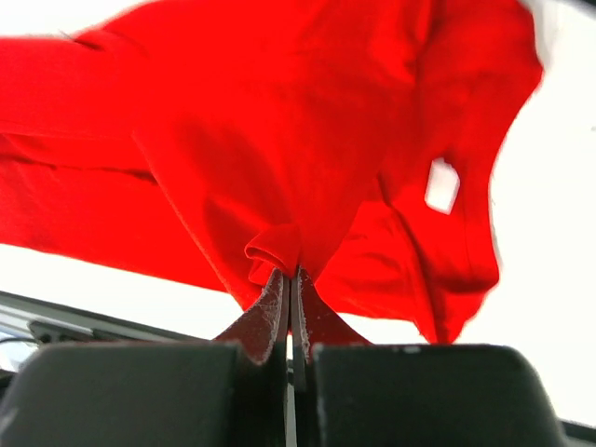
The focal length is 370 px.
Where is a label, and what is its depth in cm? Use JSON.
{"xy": [442, 184], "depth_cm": 22.8}
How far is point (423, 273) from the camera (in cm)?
25.4
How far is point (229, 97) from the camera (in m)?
0.258
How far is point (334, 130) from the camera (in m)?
0.233
